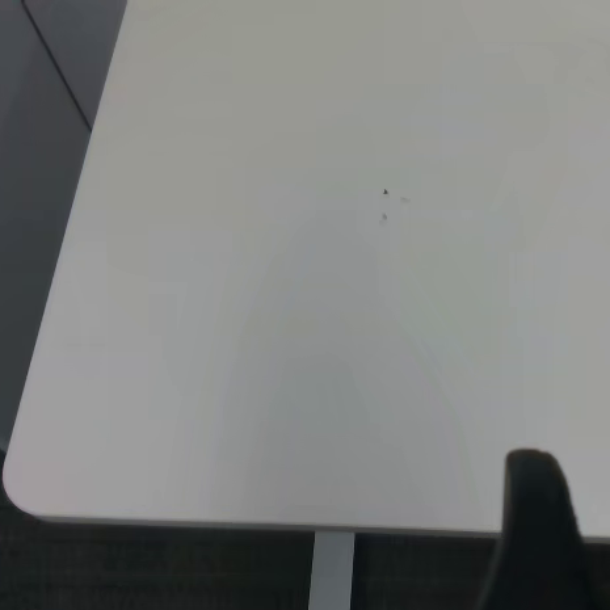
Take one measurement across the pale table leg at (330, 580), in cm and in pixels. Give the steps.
Actual size ≈ 5.9 cm
Opposite edges: (311, 579), (351, 582)
Size in the image = sqrt((351 - 311)^2 + (582 - 579)^2) = 40 px
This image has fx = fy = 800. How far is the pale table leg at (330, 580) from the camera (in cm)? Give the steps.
Depth = focal length * actual size / size in the image = 800 * 5.9 / 40 = 118.0 cm
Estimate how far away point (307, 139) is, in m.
0.590
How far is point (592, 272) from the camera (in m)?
0.537
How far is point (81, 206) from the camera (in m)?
0.566
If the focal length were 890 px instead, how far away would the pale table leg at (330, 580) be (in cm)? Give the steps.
Depth = focal length * actual size / size in the image = 890 * 5.9 / 40 = 131.3 cm
